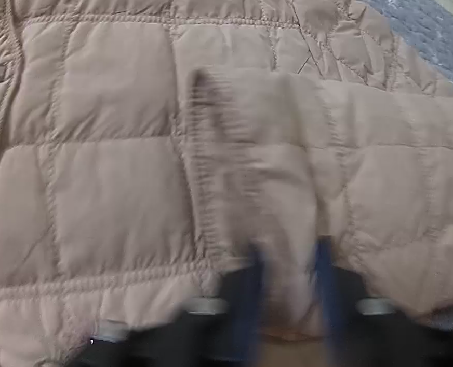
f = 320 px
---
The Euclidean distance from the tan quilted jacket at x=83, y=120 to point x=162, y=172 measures 41 millimetres.
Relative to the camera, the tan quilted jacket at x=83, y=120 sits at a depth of 123 millimetres.
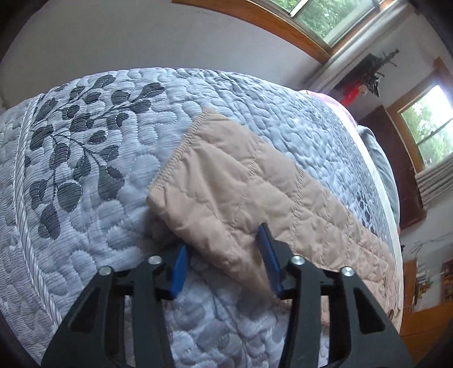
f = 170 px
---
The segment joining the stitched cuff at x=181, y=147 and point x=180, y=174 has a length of 23 millimetres.
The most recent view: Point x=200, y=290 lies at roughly 109 millimetres from the camera.
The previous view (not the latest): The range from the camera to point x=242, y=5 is 173 millimetres.
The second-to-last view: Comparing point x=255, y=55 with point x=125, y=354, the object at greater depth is point x=255, y=55.
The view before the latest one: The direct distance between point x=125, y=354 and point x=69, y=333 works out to 44 millimetres.
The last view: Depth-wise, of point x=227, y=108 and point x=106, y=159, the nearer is point x=106, y=159.
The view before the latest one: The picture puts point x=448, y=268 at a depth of 142 millimetres.
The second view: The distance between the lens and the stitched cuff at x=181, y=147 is 123 millimetres.
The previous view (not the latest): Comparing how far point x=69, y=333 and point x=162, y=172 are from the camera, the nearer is point x=69, y=333.
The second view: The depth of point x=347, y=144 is 365 millimetres.
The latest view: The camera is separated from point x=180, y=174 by 114 millimetres.
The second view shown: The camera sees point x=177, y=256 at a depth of 85 millimetres.
